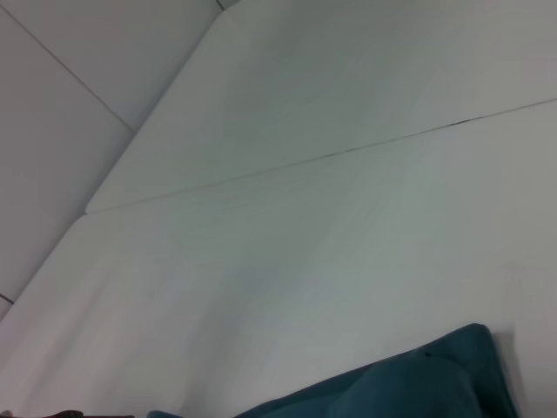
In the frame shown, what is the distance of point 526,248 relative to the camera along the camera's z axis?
1.053 feet

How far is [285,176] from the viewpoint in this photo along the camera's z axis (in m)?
0.56

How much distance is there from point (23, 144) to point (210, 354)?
609 mm

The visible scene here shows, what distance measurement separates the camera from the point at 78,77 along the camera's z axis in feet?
3.10

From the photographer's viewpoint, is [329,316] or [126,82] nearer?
[329,316]

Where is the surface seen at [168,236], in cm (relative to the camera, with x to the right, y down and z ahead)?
(-14.0, 3.0, 64.1)

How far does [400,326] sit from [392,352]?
1.9 centimetres

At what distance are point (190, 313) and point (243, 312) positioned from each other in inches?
2.98

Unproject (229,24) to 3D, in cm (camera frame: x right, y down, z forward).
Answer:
(-11.1, -38.3, 108.8)

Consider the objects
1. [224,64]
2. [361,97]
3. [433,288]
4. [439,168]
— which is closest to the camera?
[433,288]

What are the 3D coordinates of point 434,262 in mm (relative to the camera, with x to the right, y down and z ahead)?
(102, 34, 357)

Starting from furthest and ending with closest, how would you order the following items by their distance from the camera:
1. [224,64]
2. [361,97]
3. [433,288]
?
[224,64] → [361,97] → [433,288]

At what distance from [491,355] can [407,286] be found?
0.276ft

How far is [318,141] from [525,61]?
20.8 cm

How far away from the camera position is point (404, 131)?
1.563ft

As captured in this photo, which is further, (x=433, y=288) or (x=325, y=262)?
(x=325, y=262)

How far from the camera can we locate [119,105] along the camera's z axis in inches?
39.42

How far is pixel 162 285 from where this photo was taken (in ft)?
1.87

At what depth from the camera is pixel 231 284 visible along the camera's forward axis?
19.30 inches

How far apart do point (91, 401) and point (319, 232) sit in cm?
27.6

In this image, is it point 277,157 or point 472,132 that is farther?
point 277,157

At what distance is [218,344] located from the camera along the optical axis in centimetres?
44.4

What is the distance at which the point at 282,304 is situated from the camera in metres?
0.43
